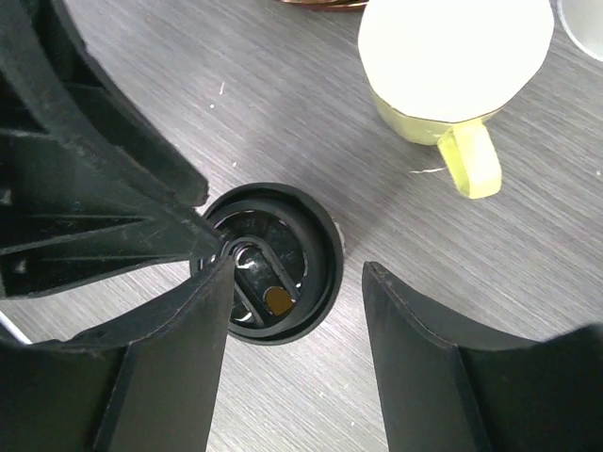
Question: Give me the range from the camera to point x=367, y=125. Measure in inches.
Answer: 11.4

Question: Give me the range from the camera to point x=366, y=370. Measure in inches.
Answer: 11.8

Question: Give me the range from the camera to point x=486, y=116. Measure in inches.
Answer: 6.8

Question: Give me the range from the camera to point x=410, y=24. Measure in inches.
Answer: 6.8

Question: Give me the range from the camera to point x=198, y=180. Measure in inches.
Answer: 7.2

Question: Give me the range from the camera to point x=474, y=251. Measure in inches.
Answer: 10.8

